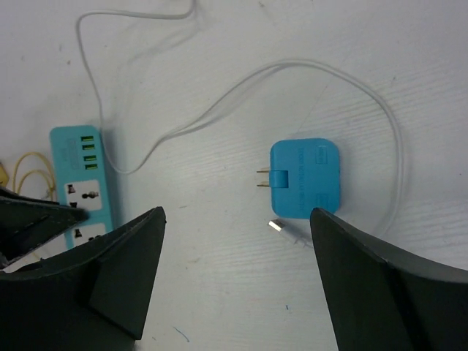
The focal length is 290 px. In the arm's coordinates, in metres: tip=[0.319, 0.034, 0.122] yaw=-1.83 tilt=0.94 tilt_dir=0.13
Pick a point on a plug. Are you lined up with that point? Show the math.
Plug: at (306, 178)
Spot straight below the gripper: (291, 199)
Error right in the picture ≈ 0.012 m
Error up in the picture ≈ 0.017 m
Picture right, in the arm's axes = (cos(yaw), sin(yaw)) = (cos(-1.83), sin(-1.83)) = (-0.256, -0.967)
Picture up, in the arm's axes = (-sin(yaw), cos(yaw)) = (0.967, -0.256)
Move = error right · picture right + error up · picture up = 0.012 · (-0.256, -0.967) + 0.017 · (0.967, -0.256) = (0.013, -0.016) m
Target = tip + move = (0.319, 0.034) + (0.013, -0.016) = (0.332, 0.018) m
Length of the move = √(0.013² + (-0.016)²) = 0.021 m
Lined up (within 0.02 m)? 0.021 ≥ 0.02, so no
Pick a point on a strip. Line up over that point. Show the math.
Strip: at (82, 183)
Spot straight below the gripper: (291, 199)
Error right in the picture ≈ -0.229 m
Error up in the picture ≈ 0.008 m
Picture right, in the arm's axes = (cos(yaw), sin(yaw)) = (cos(-1.83), sin(-1.83)) = (-0.256, -0.967)
Picture up, in the arm's axes = (-sin(yaw), cos(yaw)) = (0.967, -0.256)
Move = error right · picture right + error up · picture up = -0.229 · (-0.256, -0.967) + 0.008 · (0.967, -0.256) = (0.066, 0.219) m
Target = tip + move = (0.319, 0.034) + (0.066, 0.219) = (0.385, 0.253) m
Length of the move = √(0.066² + 0.219²) = 0.229 m
Lined up before moving (within 0.02 m)? 0.229 ≥ 0.02, so no
